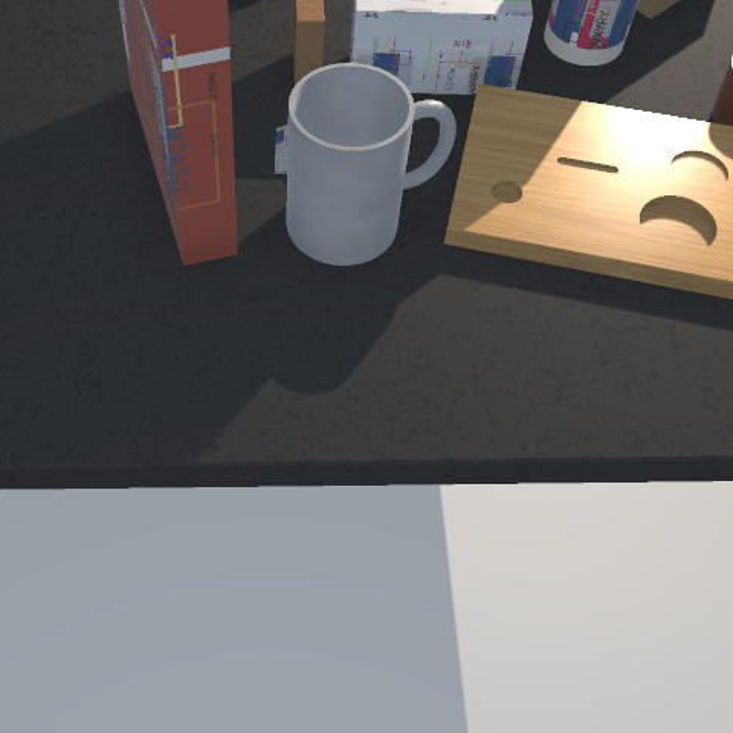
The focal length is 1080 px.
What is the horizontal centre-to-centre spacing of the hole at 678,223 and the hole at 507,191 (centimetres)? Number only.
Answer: 11.1
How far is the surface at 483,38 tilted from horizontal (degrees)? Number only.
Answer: 90
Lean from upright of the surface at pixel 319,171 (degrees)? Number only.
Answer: 0
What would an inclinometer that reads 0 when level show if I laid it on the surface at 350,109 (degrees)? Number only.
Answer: 90
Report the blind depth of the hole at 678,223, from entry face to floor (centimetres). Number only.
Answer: 0.9
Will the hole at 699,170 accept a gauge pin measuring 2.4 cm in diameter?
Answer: Yes.
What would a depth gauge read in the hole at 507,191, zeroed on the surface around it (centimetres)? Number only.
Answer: 0.6
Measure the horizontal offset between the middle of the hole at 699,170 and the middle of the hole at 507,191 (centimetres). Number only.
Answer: 13.3
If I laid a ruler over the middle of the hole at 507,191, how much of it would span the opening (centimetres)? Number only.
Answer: 2.0
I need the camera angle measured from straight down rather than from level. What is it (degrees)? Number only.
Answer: 34
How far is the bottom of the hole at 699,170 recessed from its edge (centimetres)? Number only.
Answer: 0.3
